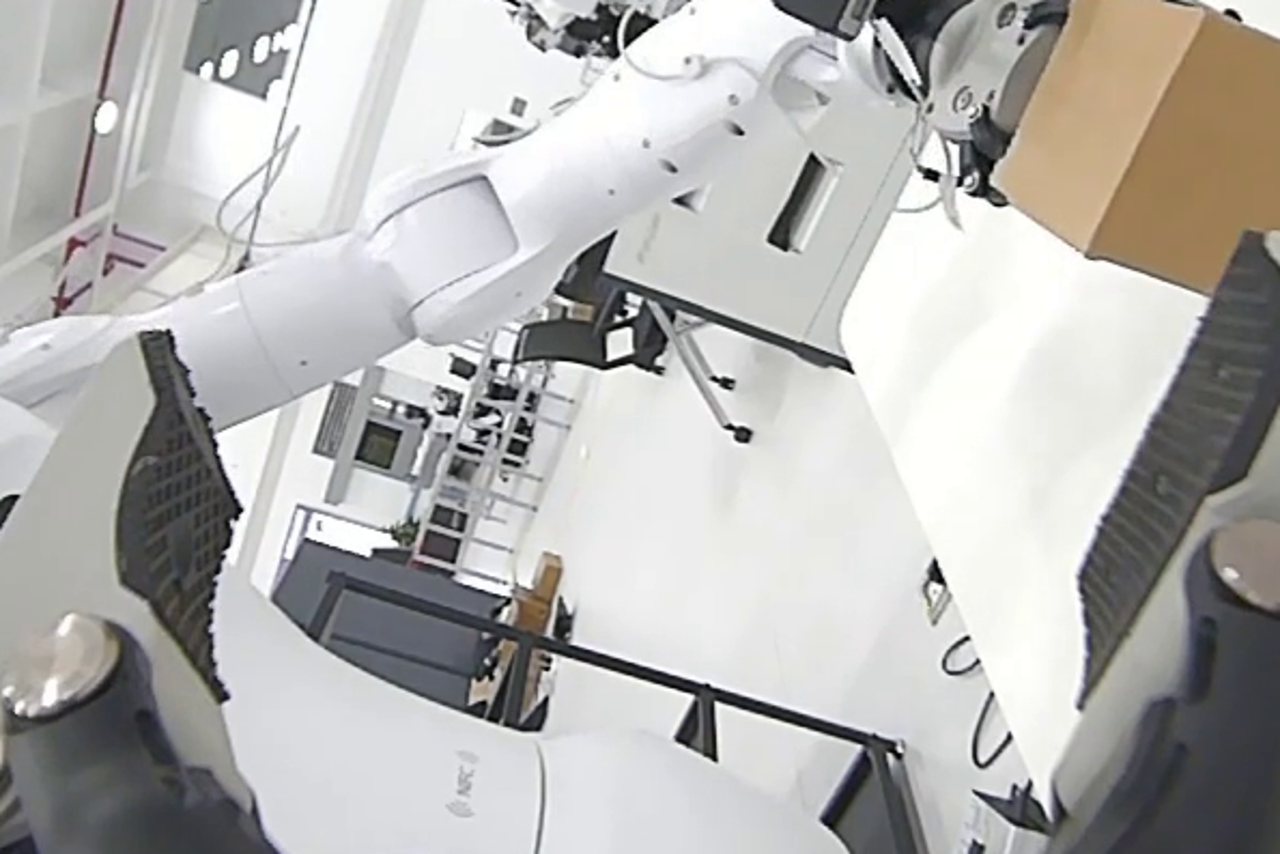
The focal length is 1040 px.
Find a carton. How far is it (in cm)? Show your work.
Pixel: (1199, 138)
Opposite edges: (1137, 272), (1243, 25)
Size in pixels = √((1243 - 1137)² + (272 - 25)²) = 269 px
Physical size ≈ 8.1 cm
Distance = focal length · physical size / size in pixels = 1040 · 8.1 / 269 = 31.3 cm
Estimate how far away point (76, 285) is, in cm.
632.5
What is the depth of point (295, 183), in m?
6.46
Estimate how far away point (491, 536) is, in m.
5.60
